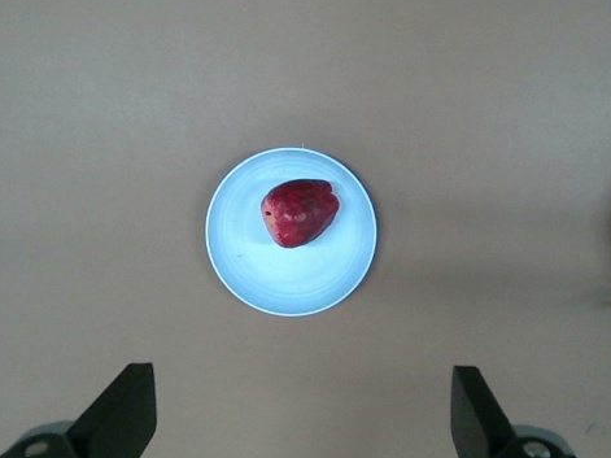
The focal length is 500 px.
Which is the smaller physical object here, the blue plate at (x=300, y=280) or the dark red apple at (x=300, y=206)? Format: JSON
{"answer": "dark red apple"}
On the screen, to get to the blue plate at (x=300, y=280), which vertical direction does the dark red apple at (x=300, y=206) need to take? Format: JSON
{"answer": "down"}
